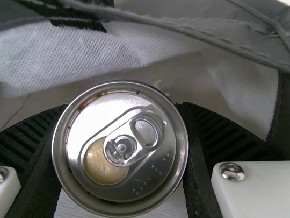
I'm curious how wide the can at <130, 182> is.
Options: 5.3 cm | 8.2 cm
5.3 cm
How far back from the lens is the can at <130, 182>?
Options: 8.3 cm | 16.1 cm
8.3 cm
